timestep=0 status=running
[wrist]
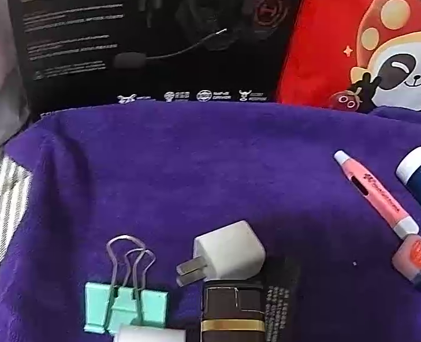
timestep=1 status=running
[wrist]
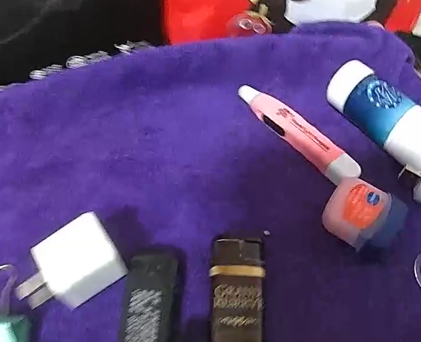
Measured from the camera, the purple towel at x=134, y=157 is 8 inches away.
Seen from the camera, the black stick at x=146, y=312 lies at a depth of 5 inches.
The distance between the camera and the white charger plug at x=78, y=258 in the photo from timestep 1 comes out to 5 inches.
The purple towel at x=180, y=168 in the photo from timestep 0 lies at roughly 10 inches from the camera.
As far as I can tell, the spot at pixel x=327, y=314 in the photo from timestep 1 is 6 inches from the camera.
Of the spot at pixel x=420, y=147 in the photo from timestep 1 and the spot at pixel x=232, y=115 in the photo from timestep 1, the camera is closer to the spot at pixel x=420, y=147 in the photo from timestep 1.
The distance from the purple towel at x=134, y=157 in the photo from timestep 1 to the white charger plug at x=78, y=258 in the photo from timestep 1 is 3 inches.
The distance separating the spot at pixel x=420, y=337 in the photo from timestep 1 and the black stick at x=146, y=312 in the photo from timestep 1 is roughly 5 inches.
